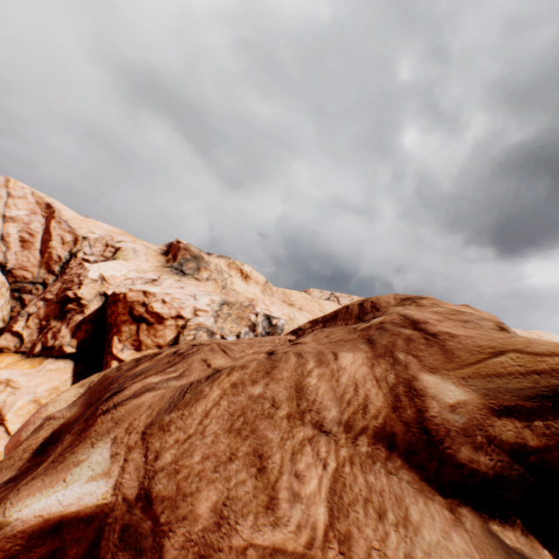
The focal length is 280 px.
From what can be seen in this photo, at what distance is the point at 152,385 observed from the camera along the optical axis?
655 cm

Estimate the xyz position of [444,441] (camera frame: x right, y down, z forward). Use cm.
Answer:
(266, 261, 451)

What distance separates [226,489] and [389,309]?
364 inches

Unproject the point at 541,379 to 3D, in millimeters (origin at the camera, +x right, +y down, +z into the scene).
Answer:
(4731, 1809, 5055)

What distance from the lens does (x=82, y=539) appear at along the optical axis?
12.9 ft

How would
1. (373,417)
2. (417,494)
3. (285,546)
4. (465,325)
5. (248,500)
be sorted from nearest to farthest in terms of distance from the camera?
1. (285,546)
2. (248,500)
3. (417,494)
4. (373,417)
5. (465,325)

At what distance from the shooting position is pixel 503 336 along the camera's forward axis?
6.16m

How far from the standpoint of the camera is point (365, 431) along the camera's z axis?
4.87m

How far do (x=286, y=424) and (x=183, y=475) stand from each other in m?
1.73

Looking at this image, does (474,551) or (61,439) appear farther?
(61,439)

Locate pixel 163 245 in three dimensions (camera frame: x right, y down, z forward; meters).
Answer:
(-17.26, -5.02, 41.69)

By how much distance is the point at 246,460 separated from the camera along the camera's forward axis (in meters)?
4.32

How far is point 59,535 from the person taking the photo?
3.99 meters

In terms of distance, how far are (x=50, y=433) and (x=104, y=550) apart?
23.3ft

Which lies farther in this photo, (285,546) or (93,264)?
(93,264)

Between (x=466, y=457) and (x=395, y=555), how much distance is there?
1813 millimetres

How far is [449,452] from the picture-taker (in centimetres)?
439

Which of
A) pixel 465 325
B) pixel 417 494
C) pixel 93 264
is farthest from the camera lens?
pixel 93 264

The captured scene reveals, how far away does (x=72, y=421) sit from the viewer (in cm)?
909

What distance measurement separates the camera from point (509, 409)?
15.3ft

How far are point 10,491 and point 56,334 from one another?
24479 mm

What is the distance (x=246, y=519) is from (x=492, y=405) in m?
4.31
